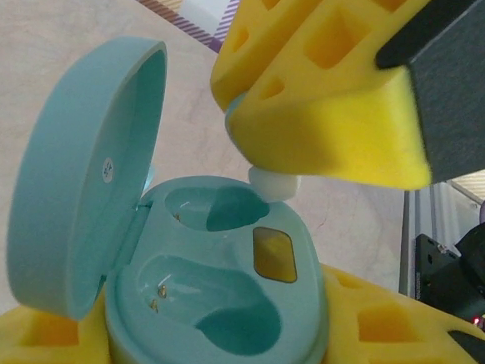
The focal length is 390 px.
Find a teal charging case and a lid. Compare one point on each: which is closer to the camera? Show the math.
Teal charging case: at (206, 270), depth ≈ 7.3 cm
Lid: at (91, 146), depth ≈ 4.7 cm
Depths: 4.7 < 7.3
Closer: lid
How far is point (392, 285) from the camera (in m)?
0.480
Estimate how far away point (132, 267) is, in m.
0.069
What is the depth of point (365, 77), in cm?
6.0
